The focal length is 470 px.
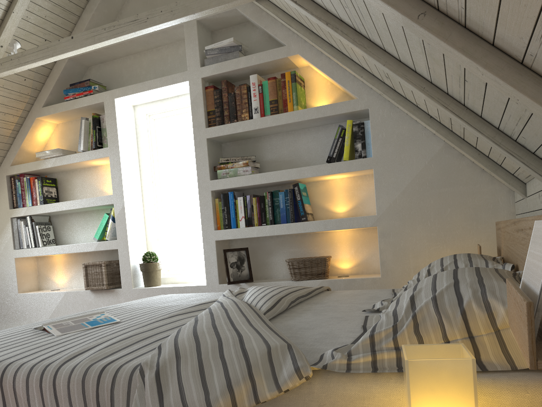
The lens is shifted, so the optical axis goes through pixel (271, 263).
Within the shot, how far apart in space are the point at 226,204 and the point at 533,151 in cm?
196

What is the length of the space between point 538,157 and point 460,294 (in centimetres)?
71

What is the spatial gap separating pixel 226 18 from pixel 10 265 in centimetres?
251

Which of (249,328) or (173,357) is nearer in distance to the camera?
(173,357)

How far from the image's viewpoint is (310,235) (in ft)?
9.74

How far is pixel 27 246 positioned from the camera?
12.0 ft

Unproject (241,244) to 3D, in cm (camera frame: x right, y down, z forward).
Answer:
(-20, -14, 316)

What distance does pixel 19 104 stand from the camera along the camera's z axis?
343cm

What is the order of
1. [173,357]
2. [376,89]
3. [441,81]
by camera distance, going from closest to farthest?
[173,357], [441,81], [376,89]

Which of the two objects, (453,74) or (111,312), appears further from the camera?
(111,312)

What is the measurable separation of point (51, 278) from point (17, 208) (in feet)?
2.01

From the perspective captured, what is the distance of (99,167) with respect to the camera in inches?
141

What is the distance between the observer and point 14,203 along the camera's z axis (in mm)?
3697

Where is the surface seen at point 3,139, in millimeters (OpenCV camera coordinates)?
(-2030, -945, 3539)

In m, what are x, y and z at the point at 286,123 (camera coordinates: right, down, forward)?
(0.09, -0.83, 2.77)

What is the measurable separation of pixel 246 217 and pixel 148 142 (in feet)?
3.60

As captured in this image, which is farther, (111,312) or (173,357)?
(111,312)

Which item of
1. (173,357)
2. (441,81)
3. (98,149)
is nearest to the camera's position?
(173,357)

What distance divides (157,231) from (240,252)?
86cm

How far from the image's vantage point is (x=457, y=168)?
243cm

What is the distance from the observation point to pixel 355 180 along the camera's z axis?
2.84 meters

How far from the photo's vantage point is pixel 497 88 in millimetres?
901

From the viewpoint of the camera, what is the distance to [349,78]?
2.61m
